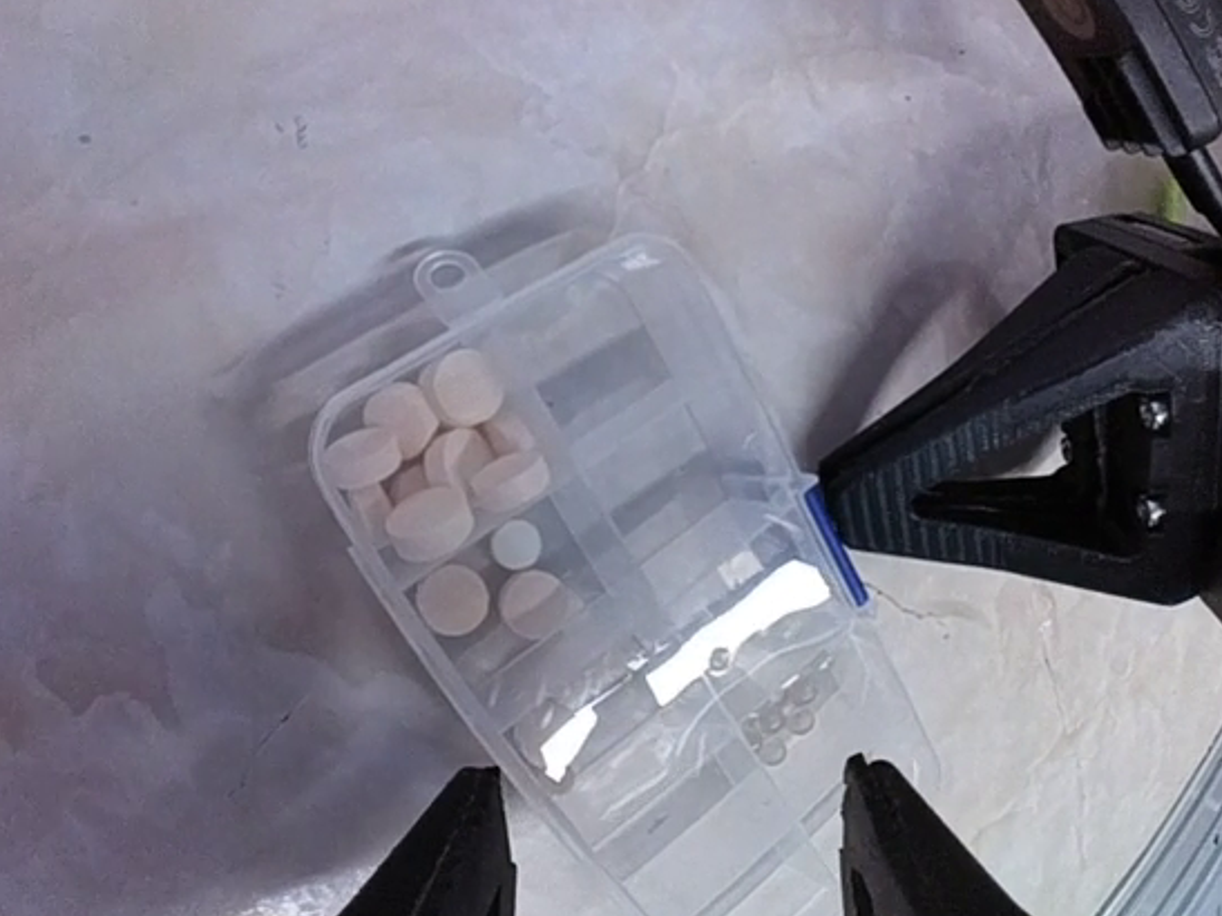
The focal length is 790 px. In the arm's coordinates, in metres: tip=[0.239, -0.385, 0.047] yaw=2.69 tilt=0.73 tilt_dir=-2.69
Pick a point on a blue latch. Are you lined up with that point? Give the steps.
Blue latch: at (834, 544)
Spot straight below the gripper: (563, 725)
Offset right in the image ~ 0.056 m
Offset up in the image ~ 0.029 m
Image right, in the arm's axes = (cos(yaw), sin(yaw)) = (cos(2.69), sin(2.69)) = (-0.900, 0.436)
Image up, in the arm's axes = (-sin(yaw), cos(yaw)) = (-0.436, -0.900)
Move = offset right * image right + offset up * image up = 0.056 * (-0.900, 0.436) + 0.029 * (-0.436, -0.900) = (-0.063, -0.002) m
Goal = tip + move = (0.239, -0.385) + (-0.063, -0.002) = (0.176, -0.387) m
Length of the move = sqrt((-0.063)**2 + (-0.002)**2) = 0.063 m
Lined up (within 0.02 m)? 0.063 >= 0.02, so no
